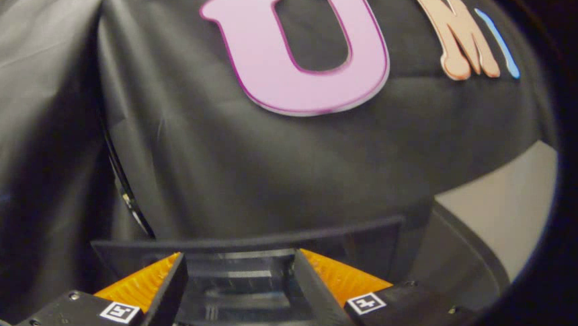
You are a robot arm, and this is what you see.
Q: Where along the depth axis is the point at <105, 98>, counting from the camera? [millimeters] Roughly is fine.
A: 355 mm
Q: How far off is the point at <409, 103> from whoever took this picture? [millimeters] Roughly is fine.
A: 355 mm
Q: Checking: how far is the point at <408, 66> from my camera right now? [millimeters] Roughly is fine.
A: 339 mm
Q: Where along the depth axis is the point at <107, 107>, counting from the camera? [millimeters] Roughly is fine.
A: 361 mm
Q: Is it the point at <119, 301> or the point at <253, 211> that's closer to the camera?
A: The point at <119, 301>
Q: Report the depth value at the point at <286, 203>. [millimeters] Roughly is fine.
A: 405 mm
